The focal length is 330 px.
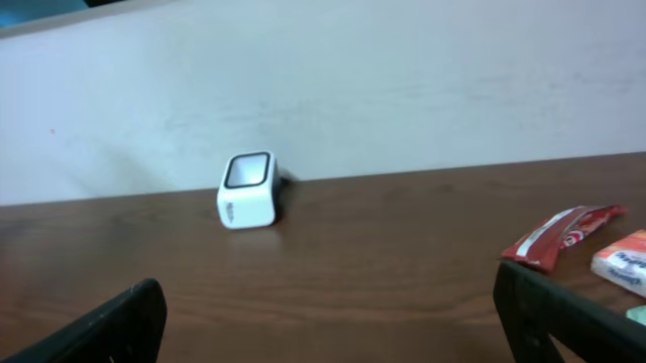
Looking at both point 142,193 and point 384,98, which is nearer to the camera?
point 384,98

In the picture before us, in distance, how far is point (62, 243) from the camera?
1.900 ft

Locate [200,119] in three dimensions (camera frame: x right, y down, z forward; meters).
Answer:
(-0.231, -0.117, 0.630)

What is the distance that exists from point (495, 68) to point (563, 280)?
33.7 cm

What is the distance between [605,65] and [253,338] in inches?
24.48

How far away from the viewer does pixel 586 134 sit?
0.536m

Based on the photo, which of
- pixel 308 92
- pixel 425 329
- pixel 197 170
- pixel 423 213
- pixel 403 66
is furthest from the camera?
pixel 197 170

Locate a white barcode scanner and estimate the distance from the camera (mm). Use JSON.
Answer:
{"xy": [247, 190], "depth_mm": 500}

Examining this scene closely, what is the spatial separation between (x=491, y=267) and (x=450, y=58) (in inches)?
13.01

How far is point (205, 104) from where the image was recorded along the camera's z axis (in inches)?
24.22

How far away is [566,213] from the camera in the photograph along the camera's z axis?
386mm

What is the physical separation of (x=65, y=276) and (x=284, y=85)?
45.3 cm

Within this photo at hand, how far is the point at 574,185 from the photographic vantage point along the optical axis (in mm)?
487

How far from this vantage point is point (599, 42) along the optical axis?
48.1cm

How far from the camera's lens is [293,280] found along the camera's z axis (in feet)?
1.301

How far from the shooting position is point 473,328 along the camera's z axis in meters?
0.300

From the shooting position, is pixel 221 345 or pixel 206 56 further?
pixel 206 56

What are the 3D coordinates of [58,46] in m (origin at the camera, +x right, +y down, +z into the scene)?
(-0.493, -0.251, 0.610)
